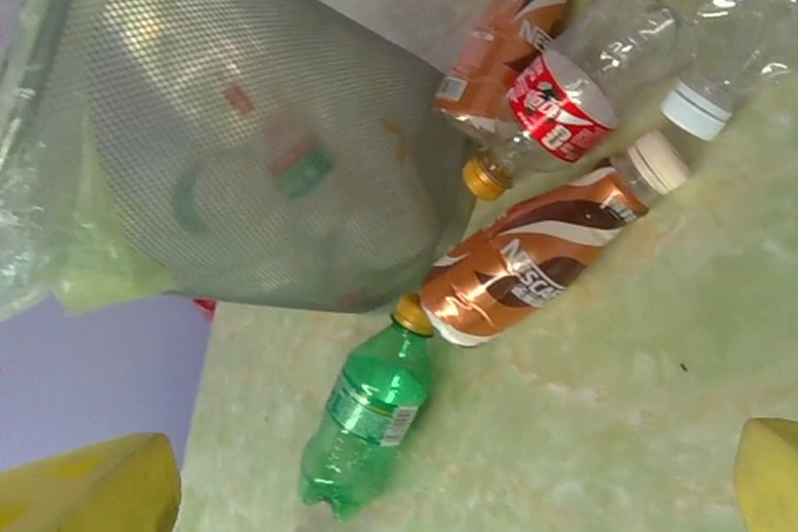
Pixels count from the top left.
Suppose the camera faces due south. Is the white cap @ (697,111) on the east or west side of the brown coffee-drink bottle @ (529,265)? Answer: west
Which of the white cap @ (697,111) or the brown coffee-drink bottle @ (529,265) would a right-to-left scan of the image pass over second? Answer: the brown coffee-drink bottle
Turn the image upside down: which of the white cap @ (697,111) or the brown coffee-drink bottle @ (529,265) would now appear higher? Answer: the brown coffee-drink bottle
